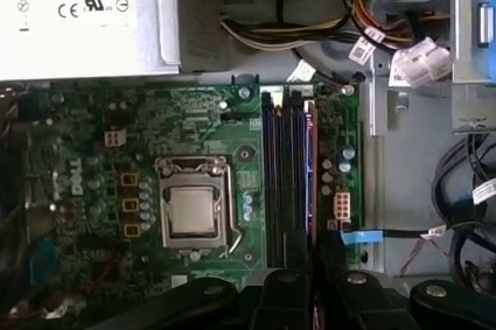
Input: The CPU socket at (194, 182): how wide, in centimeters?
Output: 4.8cm
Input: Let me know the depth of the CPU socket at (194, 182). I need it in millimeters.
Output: 326mm
